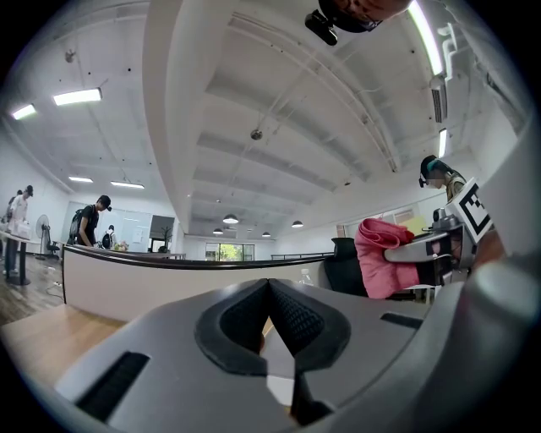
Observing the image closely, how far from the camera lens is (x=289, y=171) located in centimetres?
401.8

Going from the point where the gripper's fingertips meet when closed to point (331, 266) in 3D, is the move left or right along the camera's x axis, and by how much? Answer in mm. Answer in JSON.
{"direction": "right", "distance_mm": 437}

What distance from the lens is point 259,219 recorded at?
676.0 cm

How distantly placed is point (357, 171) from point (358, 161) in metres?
0.57

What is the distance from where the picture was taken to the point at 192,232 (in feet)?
18.74

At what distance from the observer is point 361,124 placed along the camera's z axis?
6.410 ft

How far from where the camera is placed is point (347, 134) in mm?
2498

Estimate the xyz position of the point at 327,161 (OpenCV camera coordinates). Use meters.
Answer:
(1.902, -1.730, 3.617)

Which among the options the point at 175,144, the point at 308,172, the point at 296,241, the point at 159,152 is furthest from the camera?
the point at 296,241

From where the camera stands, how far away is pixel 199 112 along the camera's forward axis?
6.415ft

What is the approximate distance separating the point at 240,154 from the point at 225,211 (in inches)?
138.61

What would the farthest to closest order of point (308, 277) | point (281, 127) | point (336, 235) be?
point (336, 235) > point (281, 127) > point (308, 277)

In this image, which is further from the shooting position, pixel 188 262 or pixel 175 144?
pixel 175 144

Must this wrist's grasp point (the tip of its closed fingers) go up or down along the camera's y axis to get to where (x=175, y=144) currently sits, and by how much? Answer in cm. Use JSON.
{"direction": "up", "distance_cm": 104.5}

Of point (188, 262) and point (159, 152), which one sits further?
point (159, 152)

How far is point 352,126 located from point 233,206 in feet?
17.60

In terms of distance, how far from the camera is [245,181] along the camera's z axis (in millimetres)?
4553

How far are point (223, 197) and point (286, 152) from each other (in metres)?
3.25

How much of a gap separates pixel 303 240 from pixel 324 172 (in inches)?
132.95

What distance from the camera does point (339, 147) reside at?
2996 mm

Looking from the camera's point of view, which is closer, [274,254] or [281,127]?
[281,127]

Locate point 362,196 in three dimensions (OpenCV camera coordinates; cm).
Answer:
(381.8, -81.2, 440.5)

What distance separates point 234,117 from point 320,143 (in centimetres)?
213.8

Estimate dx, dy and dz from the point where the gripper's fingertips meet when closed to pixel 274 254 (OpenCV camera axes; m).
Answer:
(0.388, 2.014, 6.765)

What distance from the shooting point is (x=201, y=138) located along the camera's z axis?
107.10 inches

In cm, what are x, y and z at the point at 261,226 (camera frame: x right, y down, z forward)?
(-29.4, 50.5, 676.0)

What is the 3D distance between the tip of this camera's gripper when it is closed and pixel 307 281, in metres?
0.48
